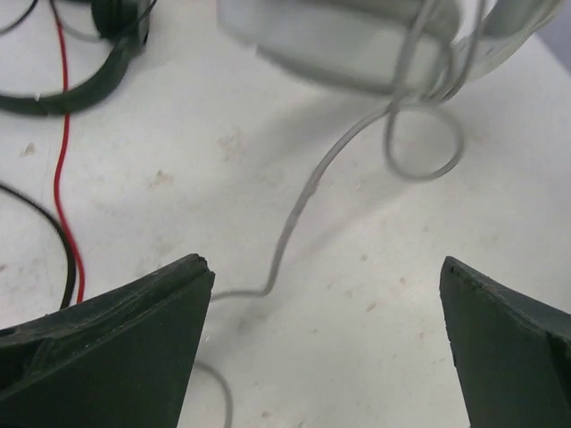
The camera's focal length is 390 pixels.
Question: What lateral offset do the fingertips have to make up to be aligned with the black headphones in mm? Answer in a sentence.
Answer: Relative to the jaws, the side-to-side position of the black headphones is 169 mm left.

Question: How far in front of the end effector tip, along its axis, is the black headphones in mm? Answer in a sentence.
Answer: Moving straight along its axis, the tool tip reaches the level of the black headphones after 230 mm.

